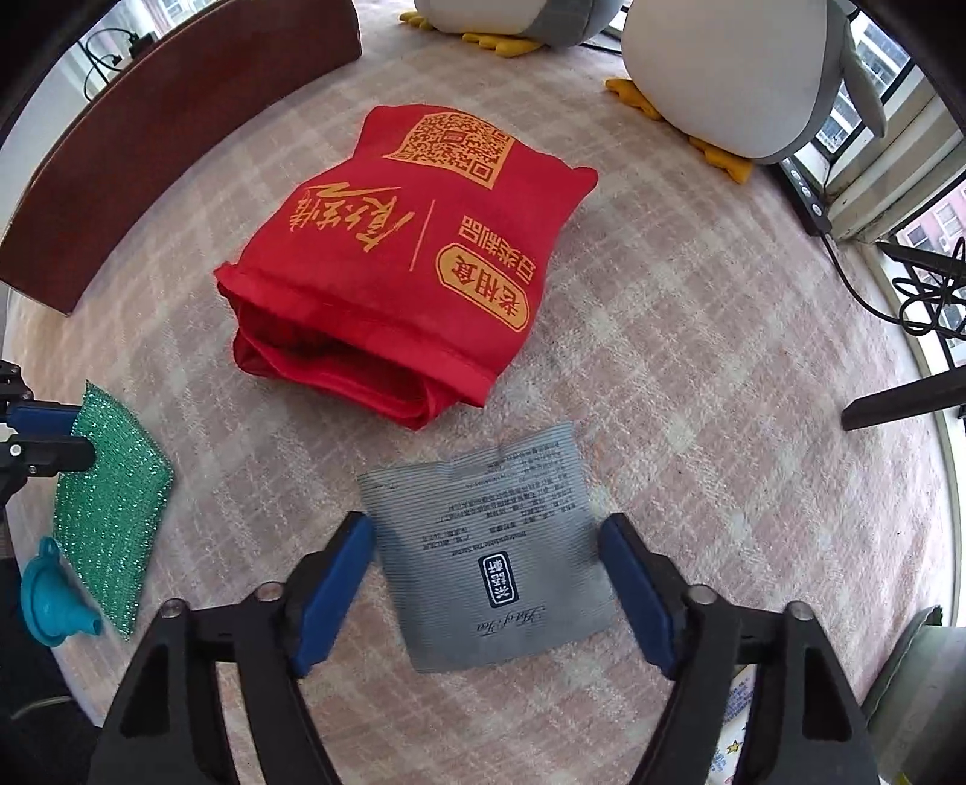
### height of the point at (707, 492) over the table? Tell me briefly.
Its height is 0.000 metres.

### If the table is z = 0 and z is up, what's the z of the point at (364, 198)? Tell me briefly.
Its height is 0.047 metres.

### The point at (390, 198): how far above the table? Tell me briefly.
Its height is 0.047 metres.

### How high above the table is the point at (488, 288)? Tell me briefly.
It's 0.031 metres up.

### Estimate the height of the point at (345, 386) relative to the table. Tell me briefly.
It's 0.024 metres up.

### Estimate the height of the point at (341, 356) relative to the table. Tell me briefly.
Its height is 0.025 metres.

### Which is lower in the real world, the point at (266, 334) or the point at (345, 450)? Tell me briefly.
It's the point at (345, 450).

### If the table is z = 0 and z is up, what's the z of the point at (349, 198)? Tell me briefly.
It's 0.047 metres up.

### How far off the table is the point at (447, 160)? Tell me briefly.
Its height is 0.047 metres.

